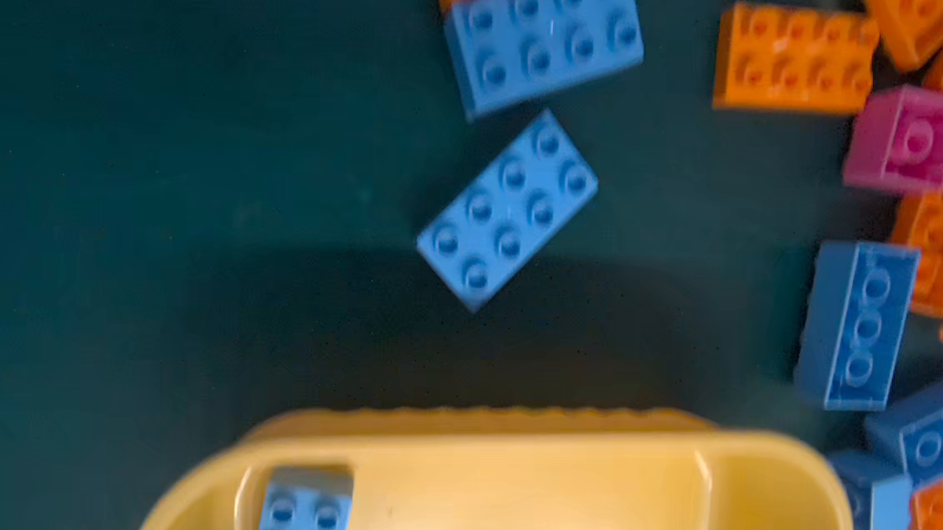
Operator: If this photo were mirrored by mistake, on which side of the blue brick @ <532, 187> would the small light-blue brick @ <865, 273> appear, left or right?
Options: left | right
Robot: left
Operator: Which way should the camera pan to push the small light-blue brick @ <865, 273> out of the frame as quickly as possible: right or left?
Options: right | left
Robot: left
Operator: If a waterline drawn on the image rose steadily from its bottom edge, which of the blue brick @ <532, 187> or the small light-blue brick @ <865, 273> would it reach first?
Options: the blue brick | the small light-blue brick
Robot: the small light-blue brick
